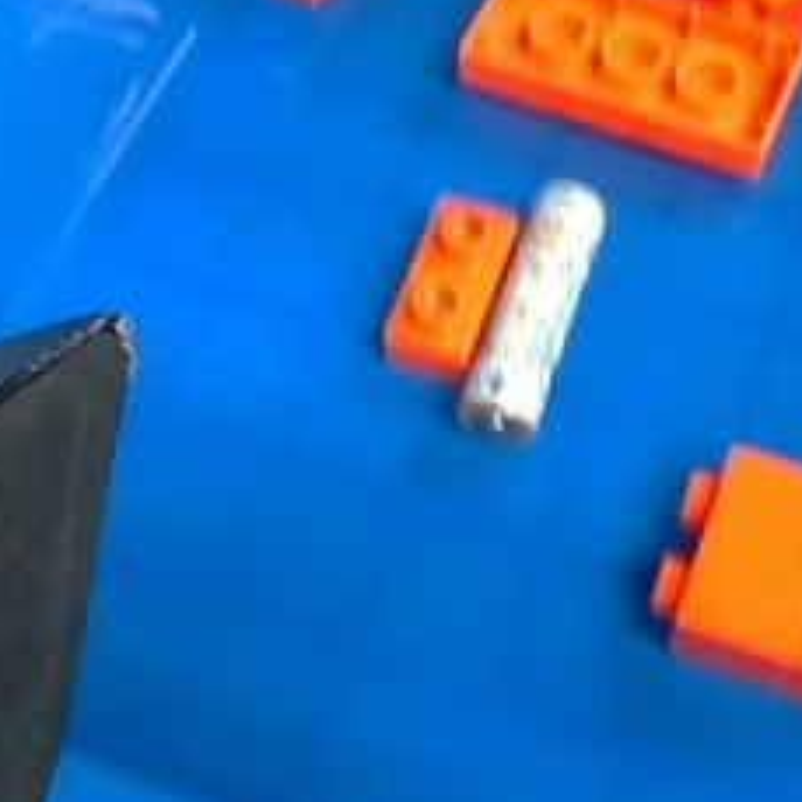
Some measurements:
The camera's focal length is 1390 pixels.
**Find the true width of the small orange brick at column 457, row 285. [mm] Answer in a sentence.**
To fit around the small orange brick at column 457, row 285, the fingers should spread 15mm.

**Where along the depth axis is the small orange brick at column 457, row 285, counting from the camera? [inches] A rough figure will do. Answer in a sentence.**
The z-distance from the camera to the small orange brick at column 457, row 285 is 9in.

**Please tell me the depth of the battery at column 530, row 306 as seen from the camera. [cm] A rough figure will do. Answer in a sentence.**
The range from the camera to the battery at column 530, row 306 is 22cm.

